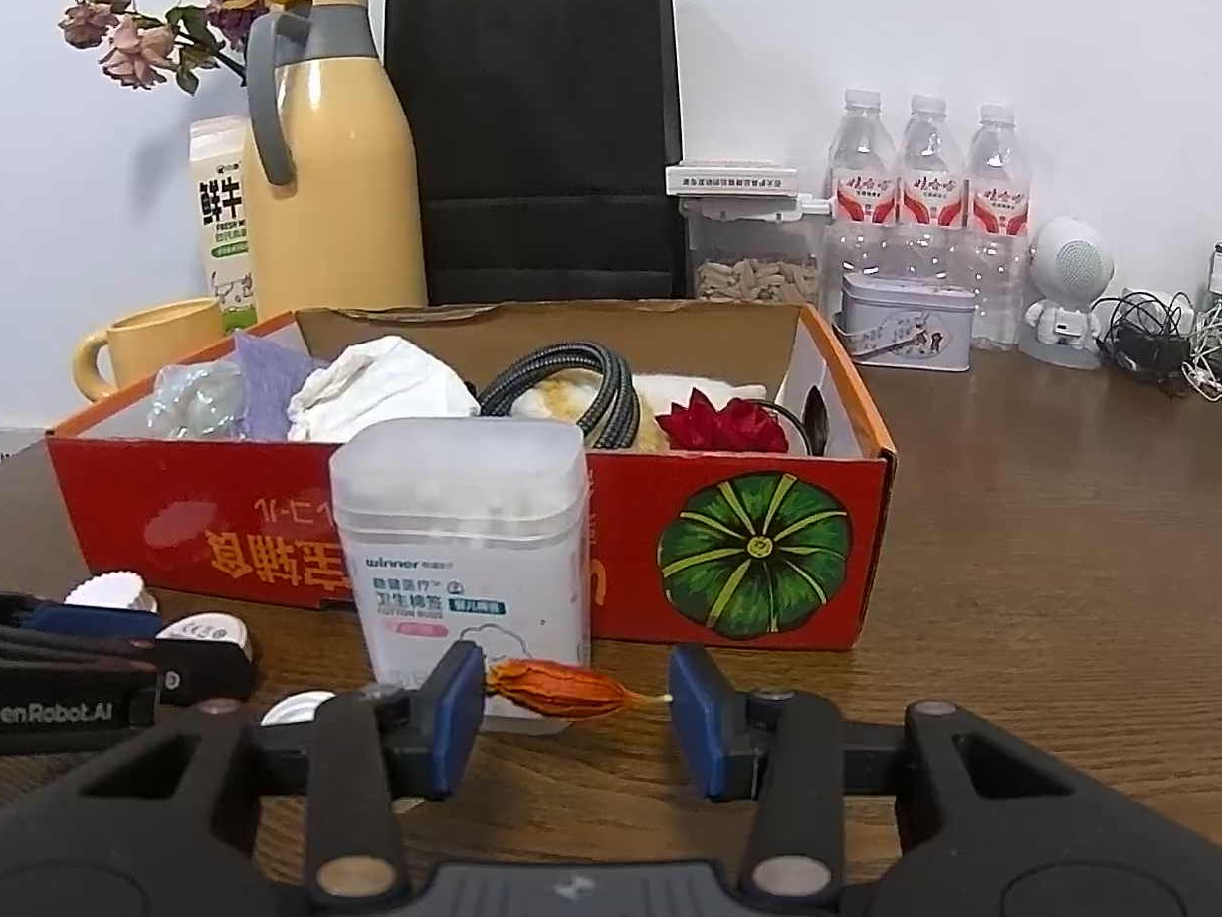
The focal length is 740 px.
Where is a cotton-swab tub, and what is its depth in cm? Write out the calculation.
Location: (463, 544)
Endpoints: (344, 555), (586, 541)
Span in pixels = sqrt((586 - 344)**2 + (555 - 541)**2) = 242 px
True span ~ 6.4 cm
Distance from the camera = focal length * true span / span in pixels = 740 * 6.4 / 242 = 19.6 cm
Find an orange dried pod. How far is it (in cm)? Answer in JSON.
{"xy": [567, 688], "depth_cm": 14.8}
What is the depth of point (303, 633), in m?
0.251
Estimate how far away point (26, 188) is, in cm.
82.1
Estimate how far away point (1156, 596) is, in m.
0.238
